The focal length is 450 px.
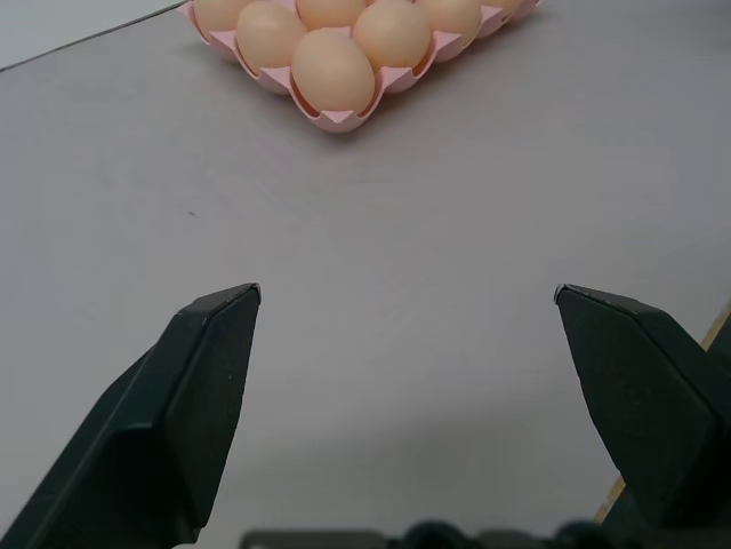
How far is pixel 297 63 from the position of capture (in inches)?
9.26

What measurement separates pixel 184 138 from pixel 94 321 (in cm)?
11.4

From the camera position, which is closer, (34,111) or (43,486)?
(43,486)

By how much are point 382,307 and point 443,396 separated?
47 millimetres

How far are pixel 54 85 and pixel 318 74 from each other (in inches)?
6.71

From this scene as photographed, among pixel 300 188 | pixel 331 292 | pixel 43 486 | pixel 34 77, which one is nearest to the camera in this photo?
pixel 43 486

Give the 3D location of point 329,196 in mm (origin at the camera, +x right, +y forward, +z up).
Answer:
(-19, 232, 42)

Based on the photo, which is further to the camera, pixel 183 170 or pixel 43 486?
pixel 183 170

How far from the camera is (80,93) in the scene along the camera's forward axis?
0.875 ft

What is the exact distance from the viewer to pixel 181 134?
0.822ft

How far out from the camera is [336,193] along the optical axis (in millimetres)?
233

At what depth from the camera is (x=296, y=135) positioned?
0.254m

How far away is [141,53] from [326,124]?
15.1 centimetres

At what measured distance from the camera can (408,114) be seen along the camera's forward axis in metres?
0.270

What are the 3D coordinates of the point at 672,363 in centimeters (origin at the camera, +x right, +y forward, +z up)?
(4.6, 6.7, -1.3)

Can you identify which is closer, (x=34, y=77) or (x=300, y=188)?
(x=300, y=188)

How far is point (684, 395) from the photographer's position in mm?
64

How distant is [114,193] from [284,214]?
88 mm

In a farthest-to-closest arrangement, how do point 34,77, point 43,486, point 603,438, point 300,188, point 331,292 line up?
point 34,77, point 300,188, point 331,292, point 603,438, point 43,486

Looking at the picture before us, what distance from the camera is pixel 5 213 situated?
8.61 inches

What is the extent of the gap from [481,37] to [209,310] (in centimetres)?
29.2

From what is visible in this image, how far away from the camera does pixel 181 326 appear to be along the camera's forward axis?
0.073 meters

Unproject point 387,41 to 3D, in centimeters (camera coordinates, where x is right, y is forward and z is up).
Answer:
(1.2, 24.5, 12.9)
